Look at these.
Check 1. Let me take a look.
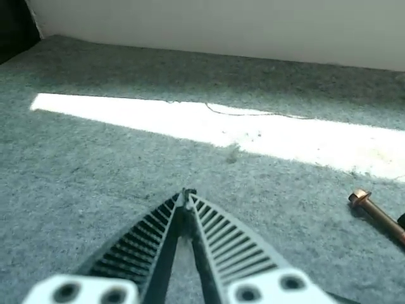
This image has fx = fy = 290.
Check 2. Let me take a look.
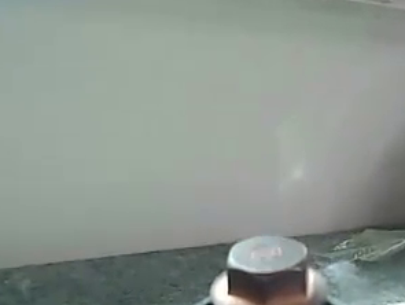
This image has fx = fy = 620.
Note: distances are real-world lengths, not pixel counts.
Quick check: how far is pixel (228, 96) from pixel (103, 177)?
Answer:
12.4 cm.
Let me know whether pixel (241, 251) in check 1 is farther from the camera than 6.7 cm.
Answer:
Yes.
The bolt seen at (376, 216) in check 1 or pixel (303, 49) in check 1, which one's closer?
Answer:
The bolt seen at (376, 216) in check 1.
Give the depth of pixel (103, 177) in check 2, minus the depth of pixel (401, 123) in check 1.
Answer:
18.7 cm.
